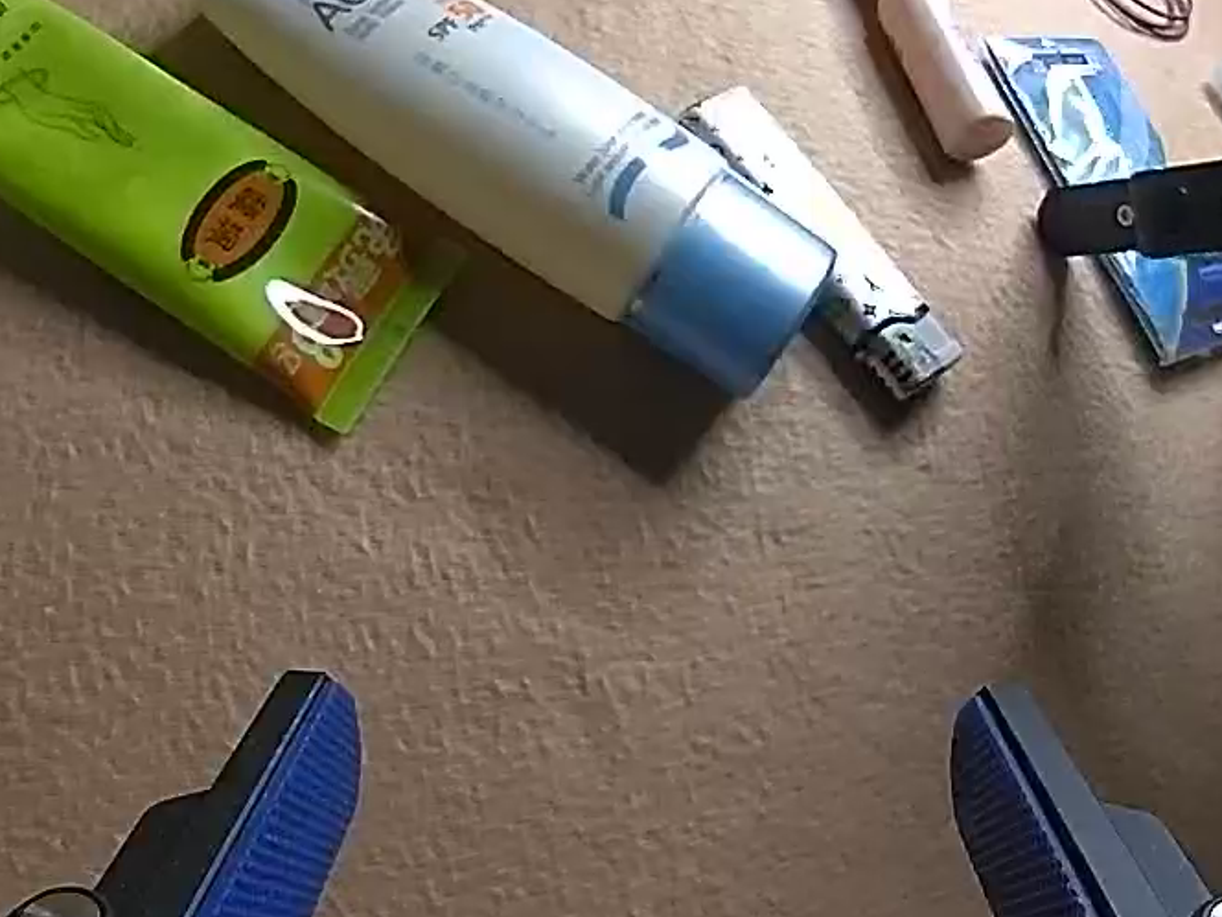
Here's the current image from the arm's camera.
Would the blue packaged badge card at [1084, 120] sit on the right once the photo is rotated through 180 degrees?
Options: no | yes
=> no
If the green tube and the blue packaged badge card at [1084, 120] were slid sideways until both sat on one line of sight from the camera, which would block the view of the other, the green tube or the blue packaged badge card at [1084, 120]?
Options: the blue packaged badge card | the green tube
=> the green tube
Which one, the green tube or the blue packaged badge card at [1084, 120], is not the leftmost of the two?
Options: the blue packaged badge card | the green tube
=> the blue packaged badge card
Would a gripper starting at the right edge of the image have less or more risk of hitting the green tube than one at the left edge?
Options: more | less
=> less
If a depth cutoff kept only the closer of the blue packaged badge card at [1084, 120] and the green tube, would the blue packaged badge card at [1084, 120] be cut out?
Options: no | yes
=> yes
Which direction, left or right, would the pink bottle at [961, 104] need to go to end up on the other side of the blue cap at [737, 278] as seen by the camera?
Options: right | left
=> left
